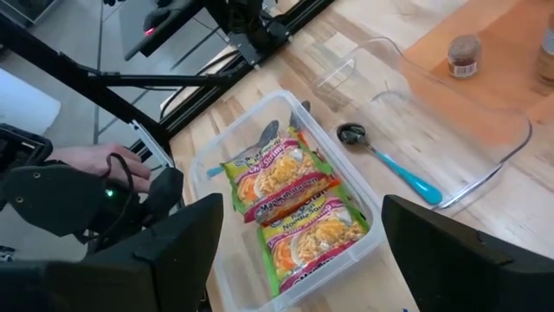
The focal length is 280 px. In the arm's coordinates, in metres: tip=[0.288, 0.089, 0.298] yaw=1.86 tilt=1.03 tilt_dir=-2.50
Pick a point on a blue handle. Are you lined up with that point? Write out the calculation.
Blue handle: pixel (424, 189)
Going straight down, the gripper lands at: (415, 296)
Gap right in the image ≈ 0.044 m
Gap up in the image ≈ 0.127 m
Image right, in the arm's axes = (cos(yaw), sin(yaw)) = (cos(1.86), sin(1.86)) = (-0.285, 0.958)
Image up, in the arm's axes = (-sin(yaw), cos(yaw)) = (-0.958, -0.285)
Move = gap right × image right + gap up × image up = 0.044 × (-0.285, 0.958) + 0.127 × (-0.958, -0.285) = (-0.134, 0.006) m
New position = tip + move = (0.288, 0.089) + (-0.134, 0.006) = (0.154, 0.095) m
Length of the move = √((-0.134)² + 0.006²) = 0.134 m
Lined up (within 0.02 m)? 0.134 ≥ 0.02, so no
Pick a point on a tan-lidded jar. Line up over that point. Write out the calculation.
Tan-lidded jar: pixel (464, 50)
Going straight down, the gripper lands at: (415, 296)
Gap right in the image ≈ 0.148 m
Gap up in the image ≈ 0.300 m
Image right, in the arm's axes = (cos(yaw), sin(yaw)) = (cos(1.86), sin(1.86)) = (-0.285, 0.958)
Image up, in the arm's axes = (-sin(yaw), cos(yaw)) = (-0.958, -0.285)
Move = gap right × image right + gap up × image up = 0.148 × (-0.285, 0.958) + 0.300 × (-0.958, -0.285) = (-0.330, 0.056) m
New position = tip + move = (0.288, 0.089) + (-0.330, 0.056) = (-0.042, 0.145) m
Length of the move = √((-0.330)² + 0.056²) = 0.335 m
Lined up to begin with (within 0.02 m)? 0.335 ≥ 0.02, so no
